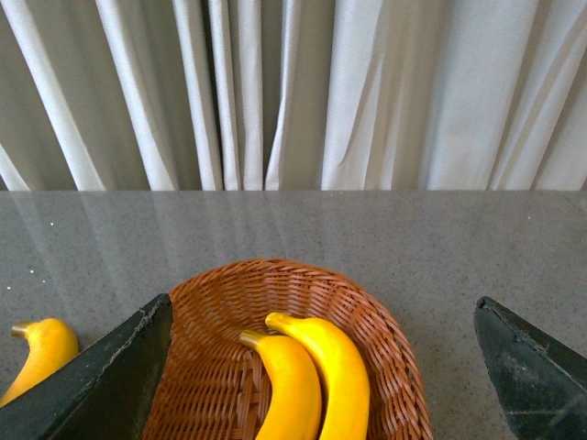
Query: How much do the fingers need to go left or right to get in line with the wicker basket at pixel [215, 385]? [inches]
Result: 3.1 inches left.
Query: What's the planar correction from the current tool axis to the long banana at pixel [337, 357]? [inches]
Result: 1.0 inches right, 6.5 inches down.
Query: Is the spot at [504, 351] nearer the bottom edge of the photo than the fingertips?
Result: Yes.
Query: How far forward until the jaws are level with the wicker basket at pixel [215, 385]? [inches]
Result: 5.1 inches.
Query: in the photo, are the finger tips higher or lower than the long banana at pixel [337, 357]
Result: Higher.
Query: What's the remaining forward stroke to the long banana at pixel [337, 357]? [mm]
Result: 120 millimeters.
